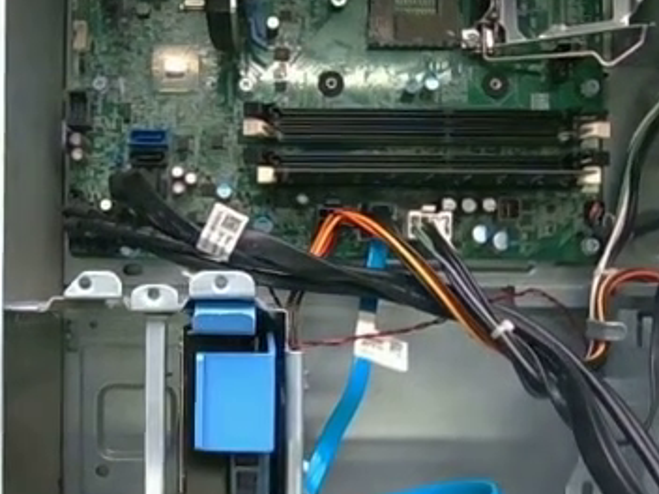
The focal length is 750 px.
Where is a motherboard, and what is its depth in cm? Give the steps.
Pixel: (322, 21)
Endpoints: (70, 49), (594, 49)
Size in pixels = 594 - 70 = 524 px
Real size ~ 23.3 cm
Distance = focal length * real size / size in pixels = 750 * 23.3 / 524 = 33.3 cm
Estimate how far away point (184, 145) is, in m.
0.34
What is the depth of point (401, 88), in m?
0.34
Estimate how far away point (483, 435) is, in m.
0.35
